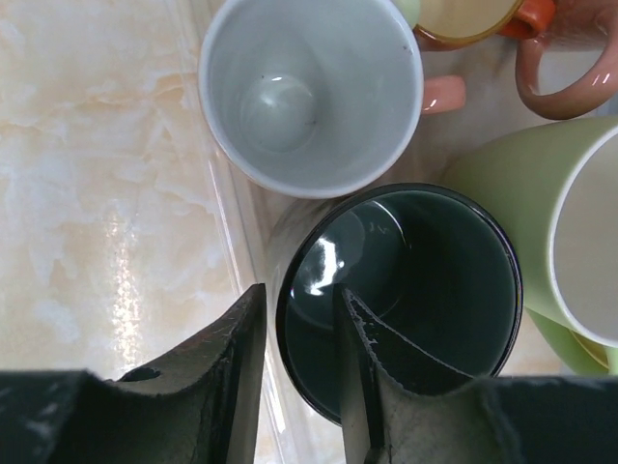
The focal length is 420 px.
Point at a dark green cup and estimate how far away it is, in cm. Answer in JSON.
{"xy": [406, 242], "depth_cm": 22.2}
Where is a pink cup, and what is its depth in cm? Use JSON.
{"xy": [613, 24], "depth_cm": 15.3}
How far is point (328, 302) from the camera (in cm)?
22.3
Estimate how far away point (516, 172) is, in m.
0.156
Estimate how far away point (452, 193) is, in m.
0.140
